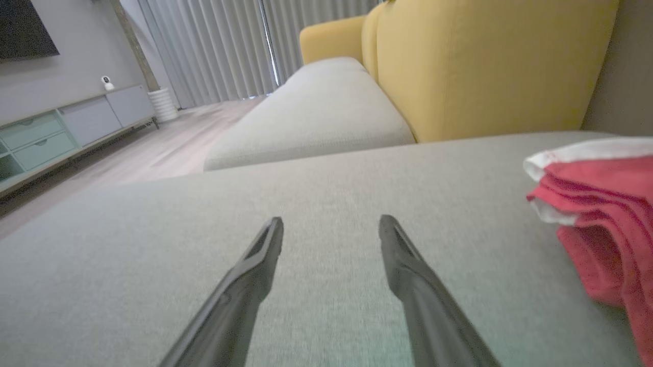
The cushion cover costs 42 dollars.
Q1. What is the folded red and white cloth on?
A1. The folded cloth is on the grey sofa seat.

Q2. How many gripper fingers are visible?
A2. Two

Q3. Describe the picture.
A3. A gripper faces across a grey and yellow sofa with a folded red and white cloth on the right, and a low cabinet, a potted plant and grey curtains in the background.

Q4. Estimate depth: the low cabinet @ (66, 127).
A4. ~1.841 meters

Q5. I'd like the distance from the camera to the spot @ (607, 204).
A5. ~0.127 meters

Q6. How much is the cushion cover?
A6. The cushion cover costs 42 dollars.

